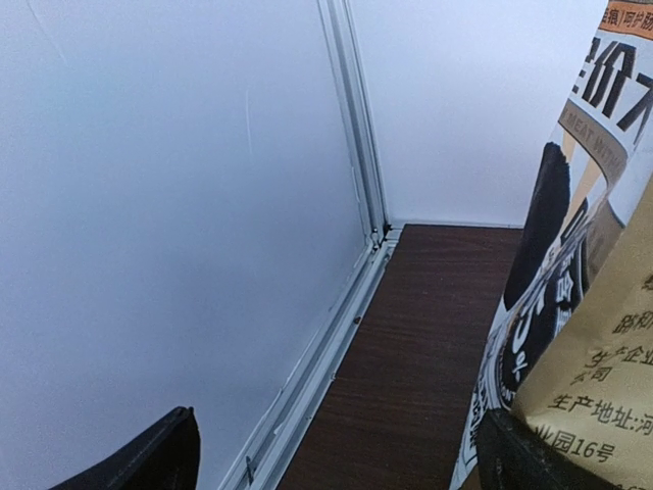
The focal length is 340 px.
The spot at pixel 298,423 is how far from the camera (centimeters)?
25.1 centimeters
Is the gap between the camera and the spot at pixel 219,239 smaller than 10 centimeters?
no
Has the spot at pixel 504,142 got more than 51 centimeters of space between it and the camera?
no
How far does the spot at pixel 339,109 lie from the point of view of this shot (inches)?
16.3 inches
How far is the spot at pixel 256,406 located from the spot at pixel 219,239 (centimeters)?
15.7 centimeters
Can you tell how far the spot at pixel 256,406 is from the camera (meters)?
0.289 meters
